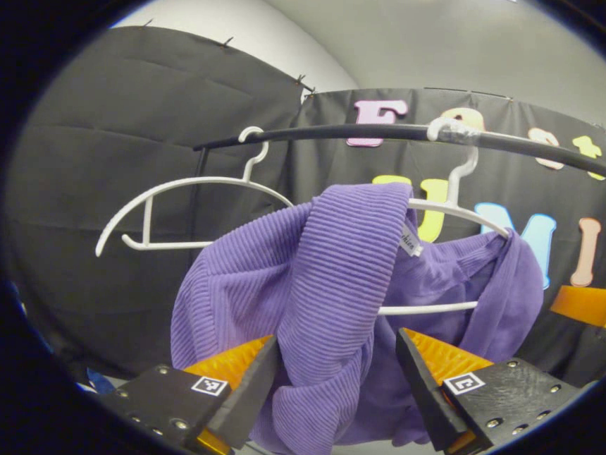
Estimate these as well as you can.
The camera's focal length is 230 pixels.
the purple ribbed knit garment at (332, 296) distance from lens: 10.8 cm
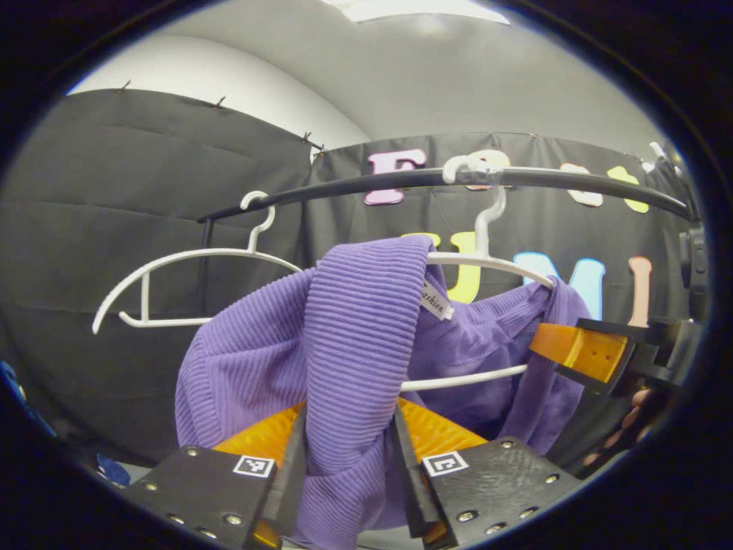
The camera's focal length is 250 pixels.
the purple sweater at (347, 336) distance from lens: 9.7 cm
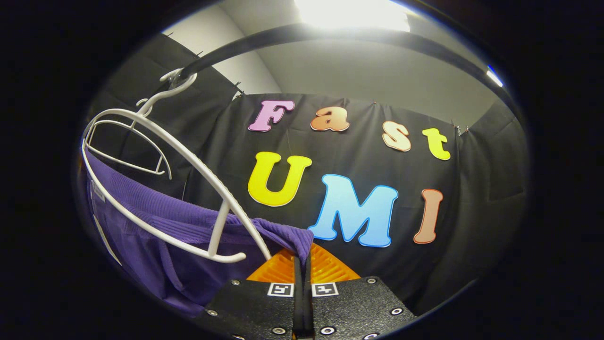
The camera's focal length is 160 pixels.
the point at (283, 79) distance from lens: 252.4 cm
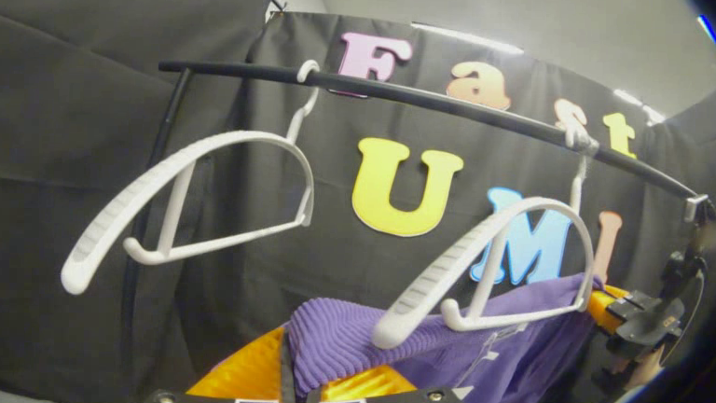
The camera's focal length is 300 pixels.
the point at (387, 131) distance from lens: 98.5 cm
